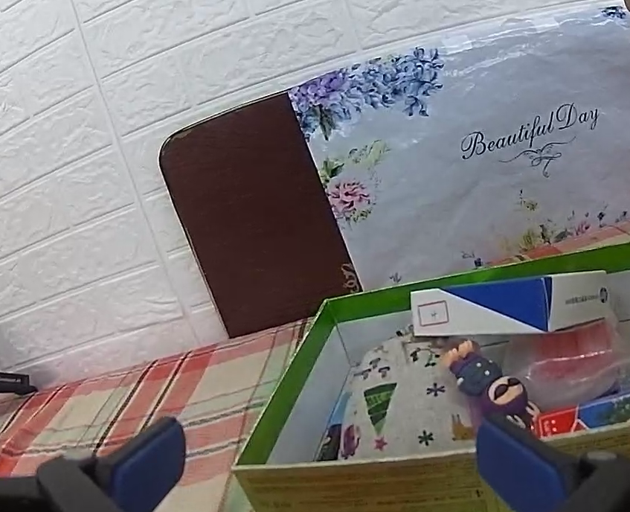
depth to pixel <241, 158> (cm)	58.8
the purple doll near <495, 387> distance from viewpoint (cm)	28.6
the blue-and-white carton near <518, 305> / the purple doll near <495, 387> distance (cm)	4.7
